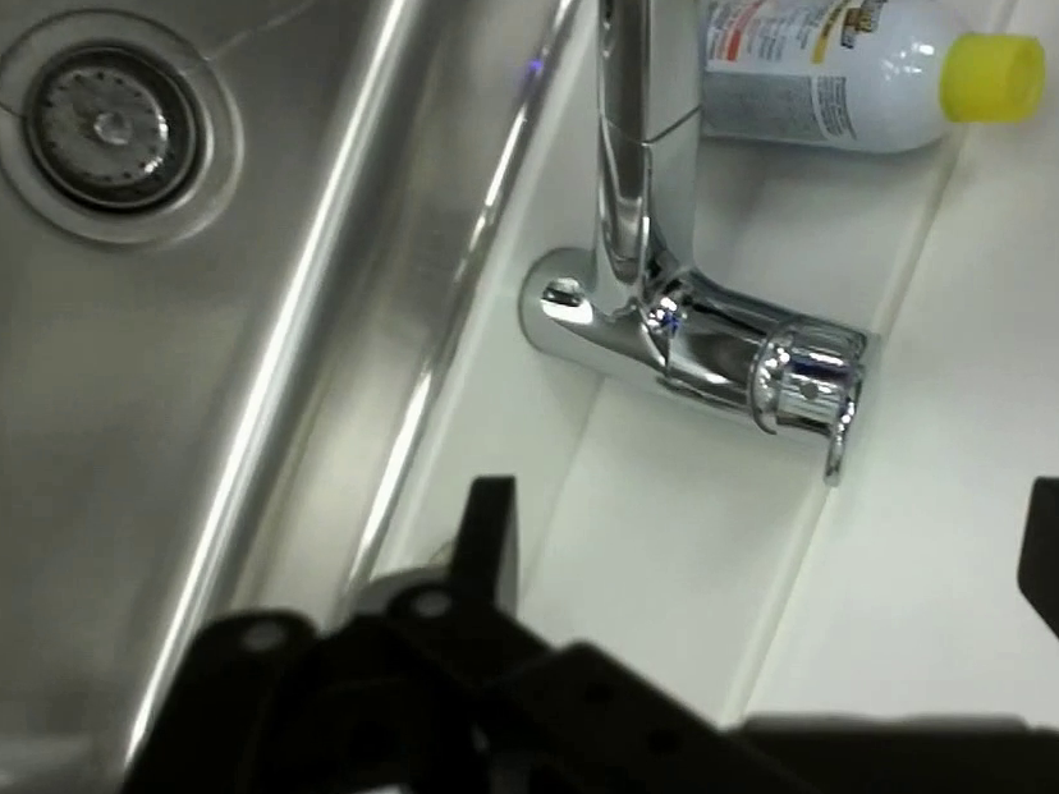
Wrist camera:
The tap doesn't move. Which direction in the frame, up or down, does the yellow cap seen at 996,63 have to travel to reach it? Down
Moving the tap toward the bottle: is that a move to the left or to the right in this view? Right
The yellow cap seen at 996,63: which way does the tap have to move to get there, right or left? Right
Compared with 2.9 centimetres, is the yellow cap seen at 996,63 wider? Yes
